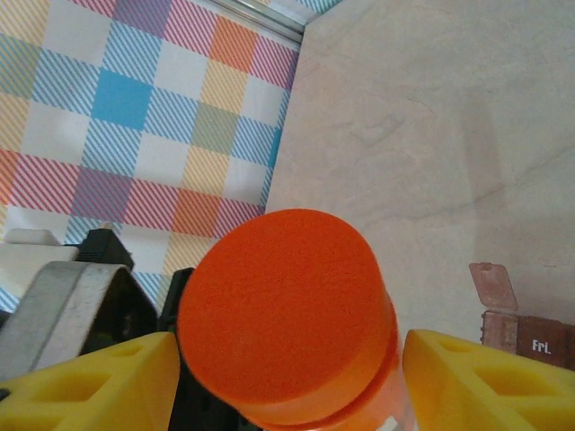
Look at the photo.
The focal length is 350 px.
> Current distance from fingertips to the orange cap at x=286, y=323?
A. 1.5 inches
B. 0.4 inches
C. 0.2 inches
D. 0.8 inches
D
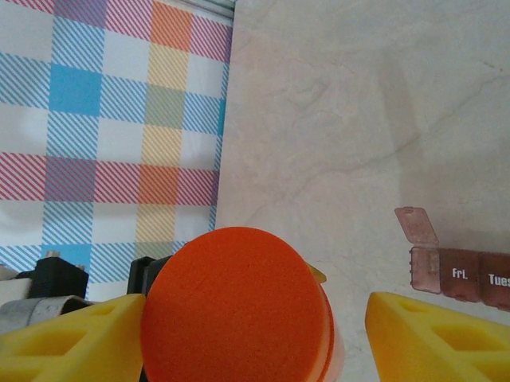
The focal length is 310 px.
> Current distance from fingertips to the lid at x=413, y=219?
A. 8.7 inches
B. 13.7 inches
A
